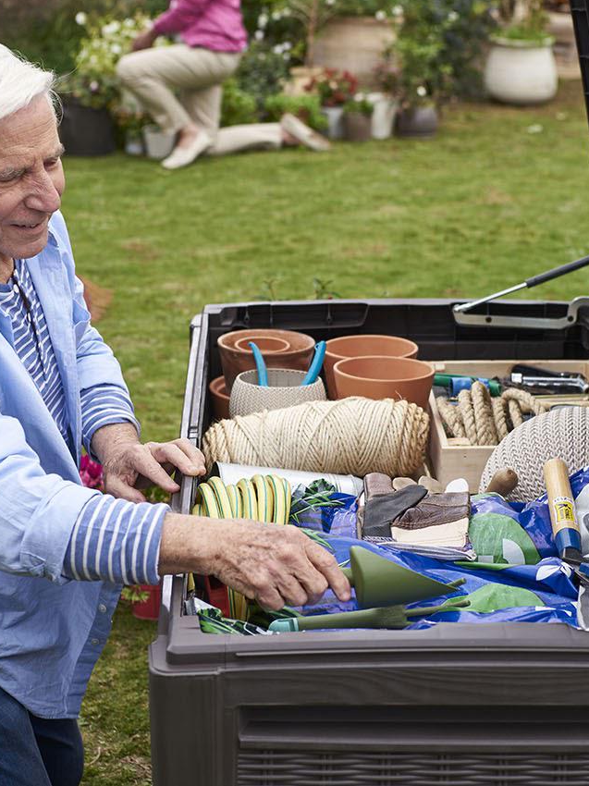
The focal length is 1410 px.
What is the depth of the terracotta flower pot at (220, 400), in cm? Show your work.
Edges: (216, 377), (223, 419)
Real size ≈ 9.7 cm
Size in pixels = √((223 − 216)² + (419 − 377)²) = 43 px
Depth = focal length × real size ÷ size in pixels = 1410 × 9.7 ÷ 43 = 318.1 cm
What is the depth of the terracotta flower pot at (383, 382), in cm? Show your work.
Edges: (332, 373), (432, 385)
Real size ≈ 21.4 cm
Size in pixels = √((432 − 332)² + (385 − 373)²) = 101 px
Depth = focal length × real size ÷ size in pixels = 1410 × 21.4 ÷ 101 = 298.8 cm
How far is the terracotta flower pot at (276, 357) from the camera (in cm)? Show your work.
Edges: (220, 361), (314, 340)
Real size ≈ 21.5 cm
Size in pixels = √((314 − 220)² + (361 − 340)²) = 96 px
Depth = focal length × real size ÷ size in pixels = 1410 × 21.5 ÷ 96 = 315.8 cm
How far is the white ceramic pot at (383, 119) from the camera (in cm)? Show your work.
Edges: (382, 92), (386, 139)
Real size ≈ 32.8 cm
Size in pixels = √((386 − 382)² + (139 − 92)²) = 47 px
Depth = focal length × real size ÷ size in pixels = 1410 × 32.8 ÷ 47 = 984.0 cm
